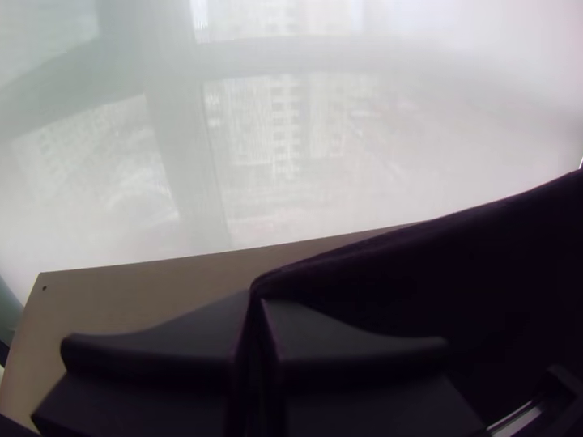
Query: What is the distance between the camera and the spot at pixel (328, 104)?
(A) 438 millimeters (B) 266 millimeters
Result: (A) 438 millimeters
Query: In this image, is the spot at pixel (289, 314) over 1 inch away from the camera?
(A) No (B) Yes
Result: (B) Yes
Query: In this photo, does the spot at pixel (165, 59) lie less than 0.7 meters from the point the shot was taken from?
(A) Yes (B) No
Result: (A) Yes
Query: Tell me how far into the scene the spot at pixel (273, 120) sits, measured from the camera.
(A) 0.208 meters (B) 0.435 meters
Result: (B) 0.435 meters
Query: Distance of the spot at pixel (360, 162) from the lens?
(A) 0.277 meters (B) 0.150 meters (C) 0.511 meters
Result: (C) 0.511 meters
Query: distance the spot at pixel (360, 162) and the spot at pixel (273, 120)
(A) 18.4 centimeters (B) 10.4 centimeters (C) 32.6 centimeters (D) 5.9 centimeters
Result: (A) 18.4 centimeters
